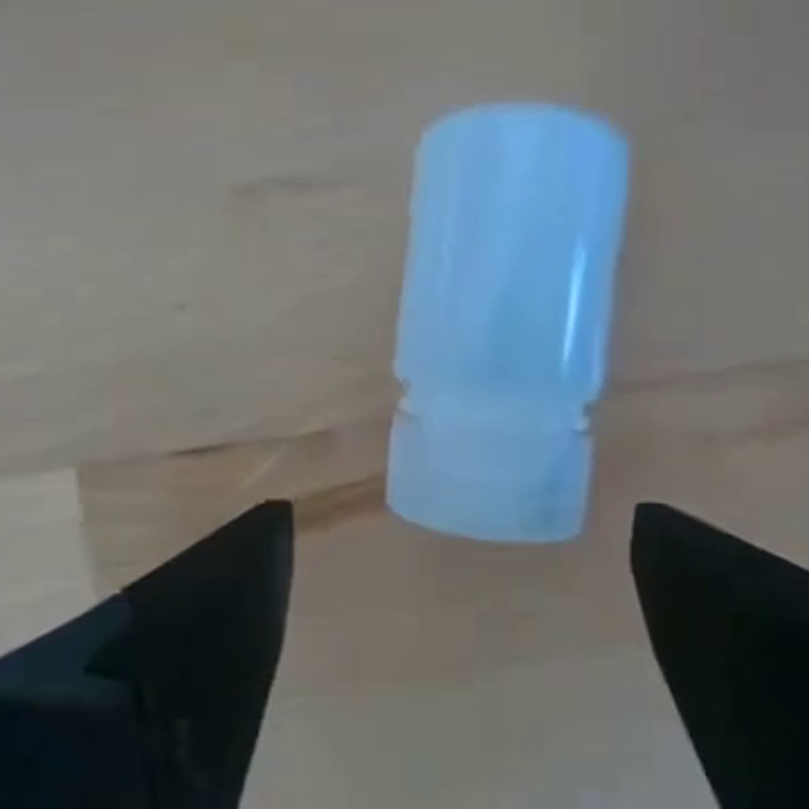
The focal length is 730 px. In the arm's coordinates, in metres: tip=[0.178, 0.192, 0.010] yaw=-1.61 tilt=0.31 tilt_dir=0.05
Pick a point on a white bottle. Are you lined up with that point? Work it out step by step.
White bottle: pixel (504, 320)
Where the gripper would land: (469, 525)
Gap right in the image ~ 0.005 m
Gap up in the image ~ 0.031 m
Image right, in the arm's axes = (cos(yaw), sin(yaw)) = (cos(-1.61), sin(-1.61)) = (-0.039, -0.999)
Image up, in the arm's axes = (-sin(yaw), cos(yaw)) = (0.999, -0.039)
Move = gap right * image right + gap up * image up = 0.005 * (-0.039, -0.999) + 0.031 * (0.999, -0.039) = (0.031, -0.006) m
Target = tip + move = (0.178, 0.192) + (0.031, -0.006) = (0.209, 0.186) m
Distance to move = sqrt(0.031**2 + (-0.006)**2) = 0.032 m
Lined up (within 0.02 m)? 0.032 >= 0.02, so no
